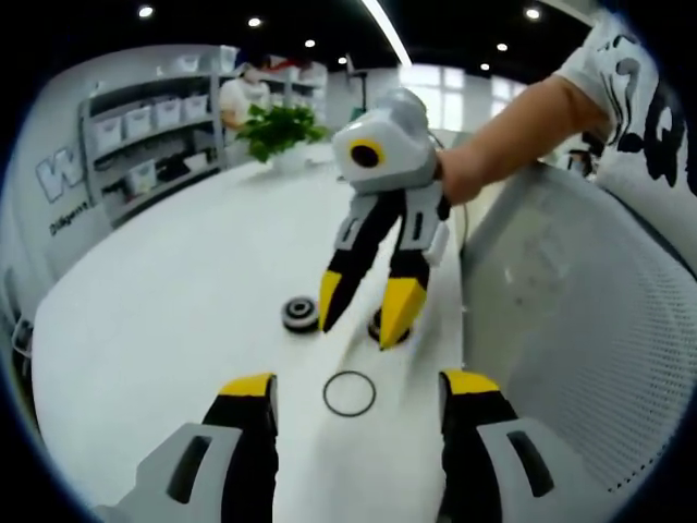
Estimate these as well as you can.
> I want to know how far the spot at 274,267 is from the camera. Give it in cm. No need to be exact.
About 32 cm.
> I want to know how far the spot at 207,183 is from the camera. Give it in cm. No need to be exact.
About 92 cm.
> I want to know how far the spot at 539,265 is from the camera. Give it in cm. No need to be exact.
About 20 cm.
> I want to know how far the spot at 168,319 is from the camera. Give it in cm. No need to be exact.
About 23 cm.
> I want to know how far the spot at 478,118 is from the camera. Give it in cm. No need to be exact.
About 357 cm.
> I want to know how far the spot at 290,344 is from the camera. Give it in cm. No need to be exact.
About 21 cm.
